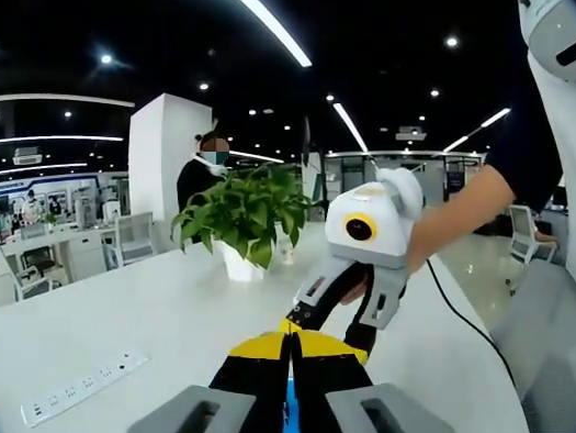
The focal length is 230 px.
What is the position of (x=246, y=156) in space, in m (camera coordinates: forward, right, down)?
(5.555, -1.030, -1.487)

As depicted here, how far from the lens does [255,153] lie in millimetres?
5739

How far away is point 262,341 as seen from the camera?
9.3 cm

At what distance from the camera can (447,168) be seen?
5.105 metres

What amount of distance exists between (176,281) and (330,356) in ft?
2.301

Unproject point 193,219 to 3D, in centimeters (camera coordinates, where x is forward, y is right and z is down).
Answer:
(57.9, -25.0, 0.6)

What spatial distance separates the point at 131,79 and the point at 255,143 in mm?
3537

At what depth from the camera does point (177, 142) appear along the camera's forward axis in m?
2.923

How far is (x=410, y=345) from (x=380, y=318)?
0.240 meters

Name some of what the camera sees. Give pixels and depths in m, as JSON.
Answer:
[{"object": "potted plant", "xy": [240, 221], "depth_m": 0.574}]

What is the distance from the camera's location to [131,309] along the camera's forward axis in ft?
1.464

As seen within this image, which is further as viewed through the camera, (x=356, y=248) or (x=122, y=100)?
(x=122, y=100)

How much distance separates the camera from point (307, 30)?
204.3 centimetres

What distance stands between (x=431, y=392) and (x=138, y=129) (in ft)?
13.186

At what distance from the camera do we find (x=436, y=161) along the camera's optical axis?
5.124m

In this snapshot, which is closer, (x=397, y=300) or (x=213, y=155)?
(x=397, y=300)

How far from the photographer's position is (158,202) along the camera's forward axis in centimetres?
276.2

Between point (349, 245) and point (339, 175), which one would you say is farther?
point (339, 175)
